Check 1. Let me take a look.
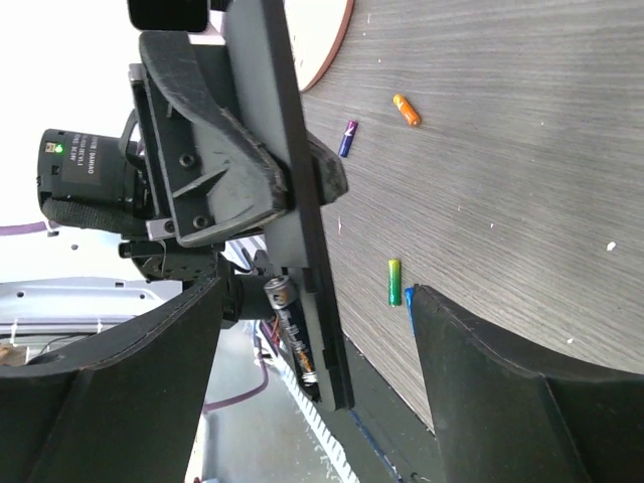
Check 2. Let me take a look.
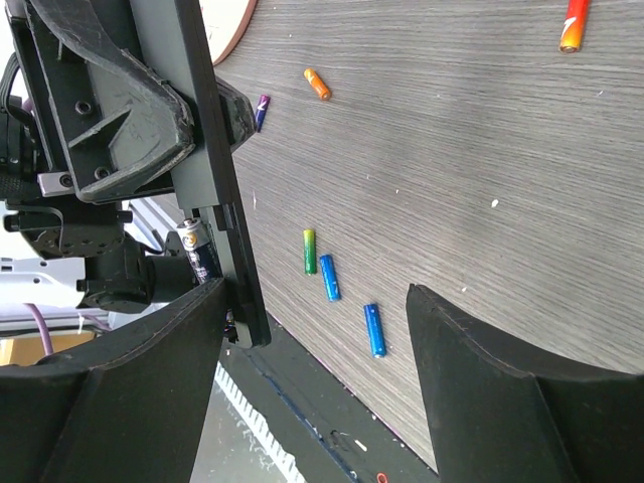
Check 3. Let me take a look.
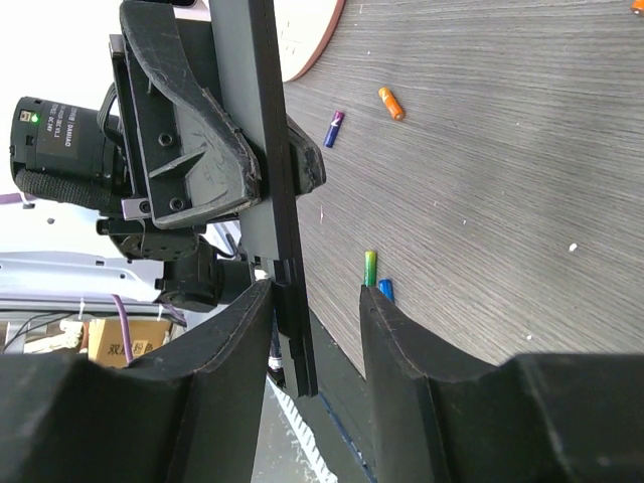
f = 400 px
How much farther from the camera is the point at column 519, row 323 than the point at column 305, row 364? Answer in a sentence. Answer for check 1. The gap is 0.120 m.
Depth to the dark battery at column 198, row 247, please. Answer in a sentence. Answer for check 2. The dark battery at column 198, row 247 sits about 0.148 m away.
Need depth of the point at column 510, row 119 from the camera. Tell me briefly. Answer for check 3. Around 0.278 m.
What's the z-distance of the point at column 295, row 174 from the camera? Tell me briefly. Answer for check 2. Somewhere near 0.408 m.
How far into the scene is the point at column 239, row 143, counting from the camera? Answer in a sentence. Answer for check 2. The depth is 0.137 m.
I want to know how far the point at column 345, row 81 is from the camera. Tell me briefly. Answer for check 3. Estimated at 0.458 m.
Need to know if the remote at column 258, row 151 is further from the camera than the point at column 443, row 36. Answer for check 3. No
